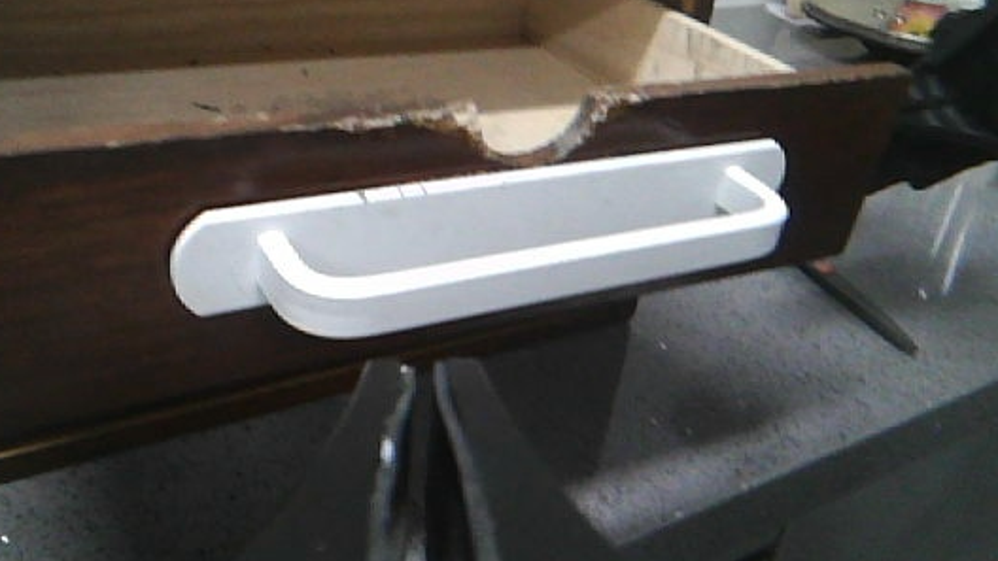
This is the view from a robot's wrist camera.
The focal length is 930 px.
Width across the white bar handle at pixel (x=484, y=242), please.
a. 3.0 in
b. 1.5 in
b.
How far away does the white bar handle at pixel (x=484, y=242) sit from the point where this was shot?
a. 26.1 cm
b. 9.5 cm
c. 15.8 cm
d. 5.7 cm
a.
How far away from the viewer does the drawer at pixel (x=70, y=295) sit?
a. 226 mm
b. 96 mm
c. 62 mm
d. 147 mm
a.
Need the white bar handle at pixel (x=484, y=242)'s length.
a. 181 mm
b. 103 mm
a.
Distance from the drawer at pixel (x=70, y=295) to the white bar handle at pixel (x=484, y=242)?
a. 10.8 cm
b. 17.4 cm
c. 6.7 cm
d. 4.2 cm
a.
